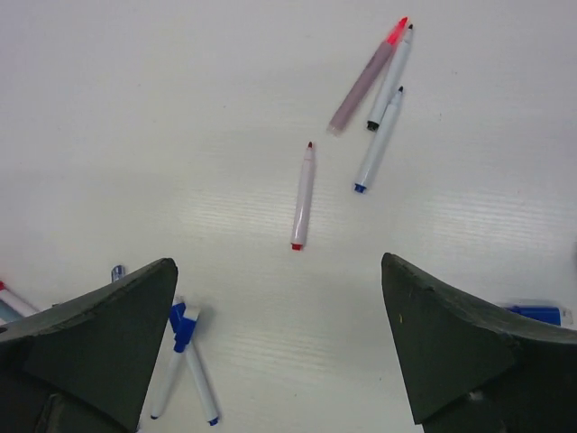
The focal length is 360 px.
Measured at the fingertips, my distance to the thin white pen located at column 389, row 85 is 0.192 m.
In the gripper's forward direction, the gap from the tips to the white pen barrel located at column 193, row 361 measures 0.020 m.
Along where the gripper points, the separation between its tips and the pink pen located at column 375, row 65 is 0.188 m.
The left/right gap between the gripper fingers and the pink pen located at column 375, row 65 measures 0.073 m to the right.
The side of the gripper that the white pen barrel located at column 193, row 361 is on is the left.
